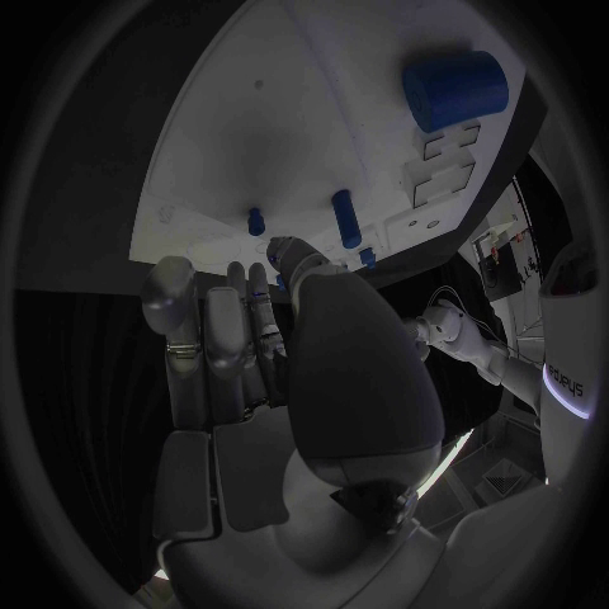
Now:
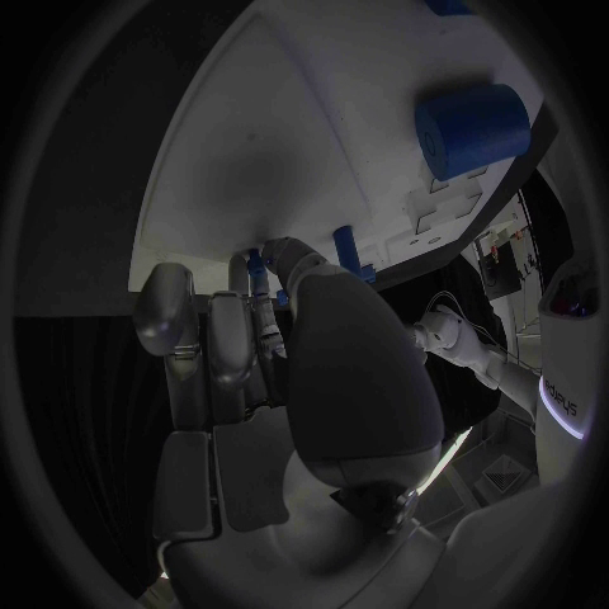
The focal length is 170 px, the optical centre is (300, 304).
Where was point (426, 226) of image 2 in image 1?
[423, 199]
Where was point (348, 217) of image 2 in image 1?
[346, 181]
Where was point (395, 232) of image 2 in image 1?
[393, 211]
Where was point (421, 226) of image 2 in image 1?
[418, 198]
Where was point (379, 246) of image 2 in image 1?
[379, 227]
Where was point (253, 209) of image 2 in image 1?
[256, 161]
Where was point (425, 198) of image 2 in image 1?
[420, 165]
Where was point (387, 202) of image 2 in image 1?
[384, 173]
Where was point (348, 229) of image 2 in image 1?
[346, 194]
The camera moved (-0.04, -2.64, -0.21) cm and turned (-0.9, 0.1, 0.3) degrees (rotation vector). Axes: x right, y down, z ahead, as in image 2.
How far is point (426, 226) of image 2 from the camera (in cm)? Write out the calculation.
Same point in image 1: (423, 199)
Lens distortion: too large to triangulate
Depth by eye ~ 13.3 cm
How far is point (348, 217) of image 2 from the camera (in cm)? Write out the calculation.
Same point in image 1: (346, 181)
Lens distortion: too large to triangulate
Depth by eye ~ 11.5 cm
